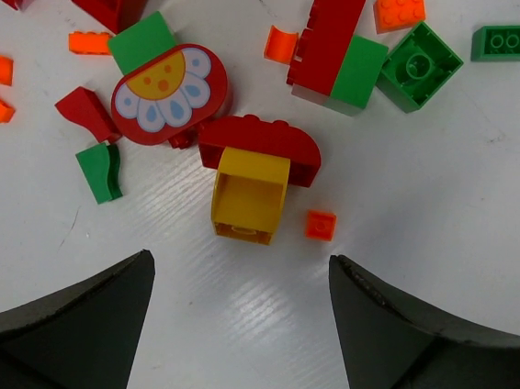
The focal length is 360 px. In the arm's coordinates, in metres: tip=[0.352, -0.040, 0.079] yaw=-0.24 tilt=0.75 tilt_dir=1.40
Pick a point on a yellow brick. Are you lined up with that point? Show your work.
Yellow brick: at (251, 193)
Spot straight below the gripper: (249, 240)
Gap right in the picture ~ 0.003 m
Gap up in the picture ~ 0.027 m
Picture right, in the arm's axes = (cos(yaw), sin(yaw)) = (cos(-0.24), sin(-0.24)) = (0.971, -0.238)
Picture up, in the arm's axes = (-sin(yaw), cos(yaw)) = (0.238, 0.971)
Move = gap right * picture right + gap up * picture up = 0.003 * (0.971, -0.238) + 0.027 * (0.238, 0.971) = (0.009, 0.026) m
New position = tip + move = (0.352, -0.040) + (0.009, 0.026) = (0.361, -0.014) m
Length of the move = sqrt(0.009**2 + 0.026**2) = 0.028 m
Lined up (within 0.02 m)? 0.028 >= 0.02, so no
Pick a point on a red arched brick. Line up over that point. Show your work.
Red arched brick: at (260, 143)
Spot straight below the gripper: (249, 240)
Gap right in the picture ~ 0.006 m
Gap up in the picture ~ 0.051 m
Picture right, in the arm's axes = (cos(yaw), sin(yaw)) = (cos(-0.24), sin(-0.24)) = (0.971, -0.238)
Picture up, in the arm's axes = (-sin(yaw), cos(yaw)) = (0.238, 0.971)
Move = gap right * picture right + gap up * picture up = 0.006 * (0.971, -0.238) + 0.051 * (0.238, 0.971) = (0.018, 0.048) m
New position = tip + move = (0.352, -0.040) + (0.018, 0.048) = (0.370, 0.008) m
Length of the move = sqrt(0.018**2 + 0.048**2) = 0.051 m
Lined up before the move (within 0.02 m)? 0.051 >= 0.02, so no
